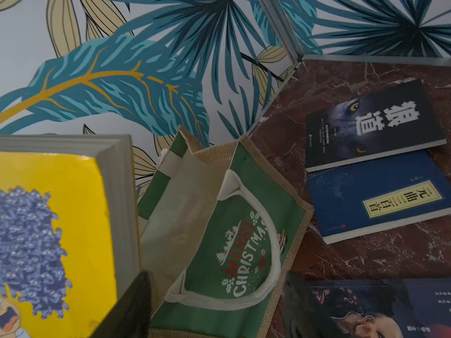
Q1. Which direction, right or left, would you tug the yellow book near x=14, y=215 to get it farther from the middle of the image?
A1. Left.

Q2. Which way should a wrist camera swing, left or right, to re-center its view from the navy book near x=408, y=320 to the white handle?
A2. Left.

Q3. For an observer way out past the yellow book near x=14, y=215 and the white handle, facing the camera, which would be the background object, the white handle or the yellow book near x=14, y=215?
A3. The yellow book.

Q4. Which side of the navy book near x=408, y=320, left or right, should a spoon go if it must sit between the navy book near x=408, y=320 and the white handle in the picture?
A4. Left.

Q5. Splitting the image down the middle, would the left piece hold less or more of the yellow book near x=14, y=215 than the right piece?
A5. More.

